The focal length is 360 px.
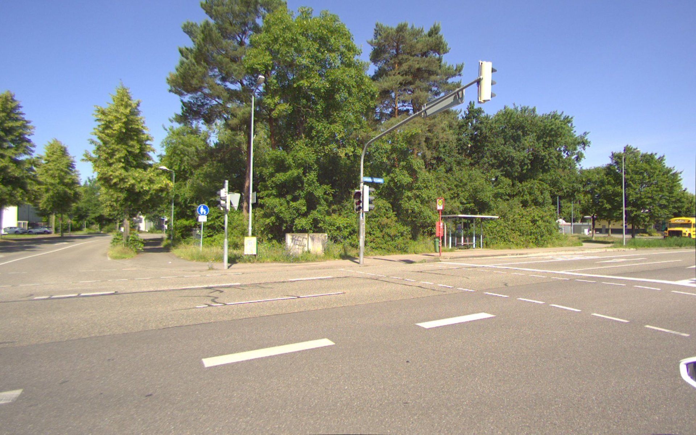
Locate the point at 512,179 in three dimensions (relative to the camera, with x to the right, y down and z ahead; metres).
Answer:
(16.64, -3.95, 36.66)

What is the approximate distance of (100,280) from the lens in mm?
10375

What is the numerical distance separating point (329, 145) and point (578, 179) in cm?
4007

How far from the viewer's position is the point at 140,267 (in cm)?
1397

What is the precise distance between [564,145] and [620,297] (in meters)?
34.6

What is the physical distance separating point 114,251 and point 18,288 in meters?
12.3

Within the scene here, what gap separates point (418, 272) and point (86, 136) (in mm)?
23669

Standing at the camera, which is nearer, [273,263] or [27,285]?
[27,285]

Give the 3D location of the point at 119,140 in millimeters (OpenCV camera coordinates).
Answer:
(-15421, -5064, 23757)

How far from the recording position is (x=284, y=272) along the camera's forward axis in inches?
477

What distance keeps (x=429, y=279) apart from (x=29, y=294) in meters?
9.42

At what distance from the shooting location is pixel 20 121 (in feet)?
121

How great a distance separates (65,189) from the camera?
4744 centimetres

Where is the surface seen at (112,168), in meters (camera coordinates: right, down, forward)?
(-15.40, -3.18, 23.03)

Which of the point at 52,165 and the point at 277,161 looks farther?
the point at 52,165

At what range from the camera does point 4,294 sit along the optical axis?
7.98 meters

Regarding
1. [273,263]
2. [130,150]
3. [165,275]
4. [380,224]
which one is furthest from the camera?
[130,150]

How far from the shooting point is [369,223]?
22.4 meters

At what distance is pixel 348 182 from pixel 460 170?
46.3 feet

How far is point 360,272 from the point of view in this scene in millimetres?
11863

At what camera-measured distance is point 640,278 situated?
9.50 meters

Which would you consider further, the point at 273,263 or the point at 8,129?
the point at 8,129

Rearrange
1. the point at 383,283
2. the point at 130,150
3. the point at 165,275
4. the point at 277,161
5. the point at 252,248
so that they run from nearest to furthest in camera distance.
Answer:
the point at 383,283 → the point at 165,275 → the point at 252,248 → the point at 277,161 → the point at 130,150
